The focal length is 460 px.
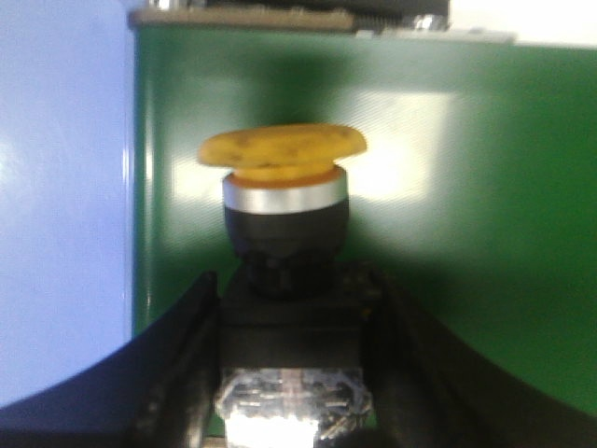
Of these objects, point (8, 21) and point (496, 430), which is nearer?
point (496, 430)

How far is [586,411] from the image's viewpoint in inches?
6.67

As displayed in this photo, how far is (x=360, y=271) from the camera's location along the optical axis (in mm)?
124

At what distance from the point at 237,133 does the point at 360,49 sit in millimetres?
73

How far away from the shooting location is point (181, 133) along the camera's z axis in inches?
6.32

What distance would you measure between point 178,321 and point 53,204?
0.15 meters

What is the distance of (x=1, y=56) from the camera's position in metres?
0.20

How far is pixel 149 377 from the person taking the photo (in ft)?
0.24

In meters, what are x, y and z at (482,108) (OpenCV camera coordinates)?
(0.062, -0.032, 0.157)

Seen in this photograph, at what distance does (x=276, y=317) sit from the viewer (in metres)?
0.10

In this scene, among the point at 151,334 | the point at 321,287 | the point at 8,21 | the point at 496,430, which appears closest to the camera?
the point at 496,430

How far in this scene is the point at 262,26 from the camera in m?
0.16

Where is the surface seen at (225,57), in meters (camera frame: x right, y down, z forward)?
(-0.025, -0.050, 0.157)

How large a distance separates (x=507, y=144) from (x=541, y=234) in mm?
34

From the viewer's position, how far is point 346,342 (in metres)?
0.10

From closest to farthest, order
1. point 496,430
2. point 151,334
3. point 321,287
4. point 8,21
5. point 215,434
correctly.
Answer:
point 496,430
point 151,334
point 321,287
point 215,434
point 8,21

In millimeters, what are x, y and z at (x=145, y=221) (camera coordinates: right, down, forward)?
(-56, 7, 167)

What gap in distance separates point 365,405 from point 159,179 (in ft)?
0.34

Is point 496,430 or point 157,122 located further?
point 157,122

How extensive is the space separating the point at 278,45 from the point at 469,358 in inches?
4.57

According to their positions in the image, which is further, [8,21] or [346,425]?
[8,21]

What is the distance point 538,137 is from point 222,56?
112mm

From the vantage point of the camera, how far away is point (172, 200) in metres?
0.16
